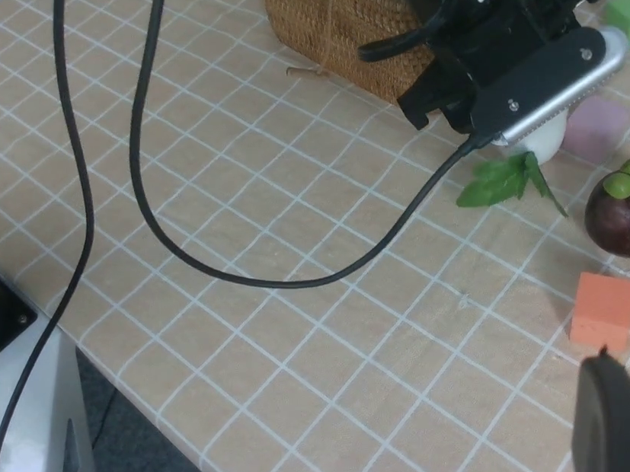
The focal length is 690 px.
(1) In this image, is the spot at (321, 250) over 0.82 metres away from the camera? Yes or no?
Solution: No.
